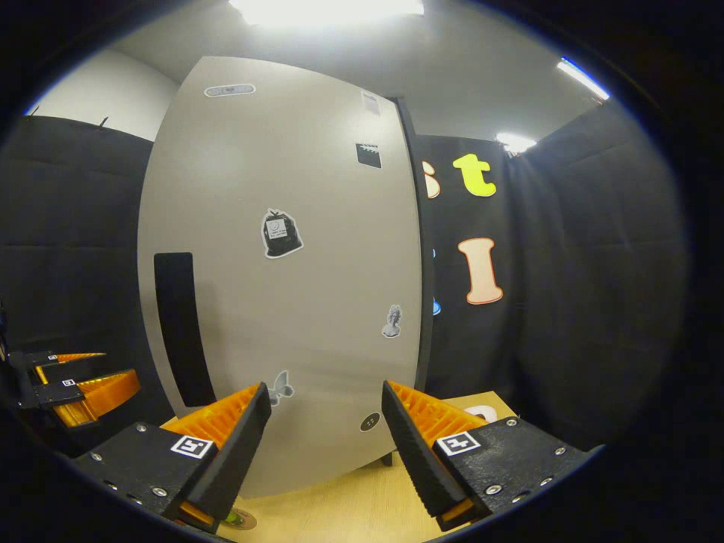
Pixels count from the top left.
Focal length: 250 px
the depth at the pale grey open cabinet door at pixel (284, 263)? roughly 21.4 cm
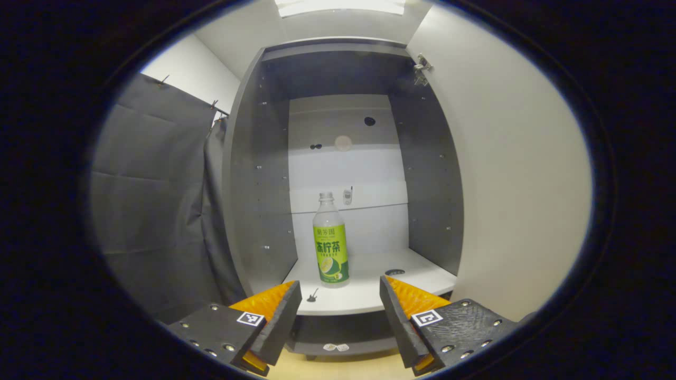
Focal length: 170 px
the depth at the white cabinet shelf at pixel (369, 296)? roughly 26.9 cm
